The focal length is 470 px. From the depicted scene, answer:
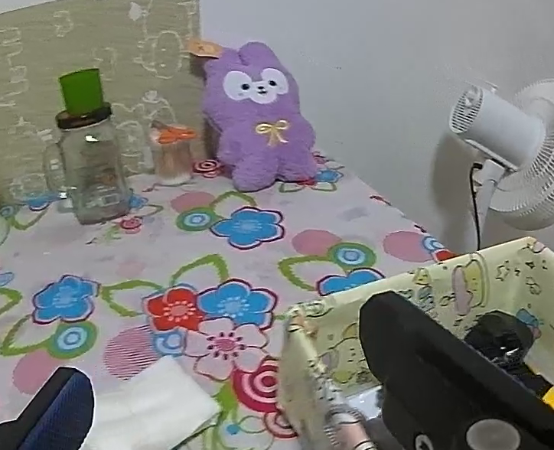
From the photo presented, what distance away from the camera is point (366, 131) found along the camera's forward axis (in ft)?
2.704

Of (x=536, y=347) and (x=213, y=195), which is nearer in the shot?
(x=536, y=347)

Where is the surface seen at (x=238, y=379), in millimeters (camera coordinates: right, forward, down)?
(-29, 339, 115)

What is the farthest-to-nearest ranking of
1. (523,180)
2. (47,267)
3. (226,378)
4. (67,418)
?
(523,180), (47,267), (226,378), (67,418)

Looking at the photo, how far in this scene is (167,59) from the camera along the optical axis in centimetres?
64.8

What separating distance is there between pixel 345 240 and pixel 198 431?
273 millimetres

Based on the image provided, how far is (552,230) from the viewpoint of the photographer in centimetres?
115.7

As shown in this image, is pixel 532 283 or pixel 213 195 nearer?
pixel 532 283

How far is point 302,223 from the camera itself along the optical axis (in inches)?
21.20

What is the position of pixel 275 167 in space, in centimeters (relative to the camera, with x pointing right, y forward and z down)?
(-0.3, 61.4, -7.5)

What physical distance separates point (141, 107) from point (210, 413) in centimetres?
50.5

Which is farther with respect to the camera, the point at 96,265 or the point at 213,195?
the point at 213,195

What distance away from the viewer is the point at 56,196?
2.120 feet

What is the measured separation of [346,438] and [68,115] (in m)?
0.484

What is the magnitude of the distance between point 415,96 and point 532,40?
0.343 metres

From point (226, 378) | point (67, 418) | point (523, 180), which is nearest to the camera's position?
point (67, 418)

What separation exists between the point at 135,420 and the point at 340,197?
0.394 metres

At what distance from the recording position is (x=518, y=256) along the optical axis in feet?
1.000

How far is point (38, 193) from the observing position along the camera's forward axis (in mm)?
657

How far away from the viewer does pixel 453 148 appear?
914 millimetres

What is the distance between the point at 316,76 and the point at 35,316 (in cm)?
55.7

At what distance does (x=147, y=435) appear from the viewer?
0.265 metres

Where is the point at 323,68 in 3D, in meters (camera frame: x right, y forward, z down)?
(0.075, 0.741, -0.256)
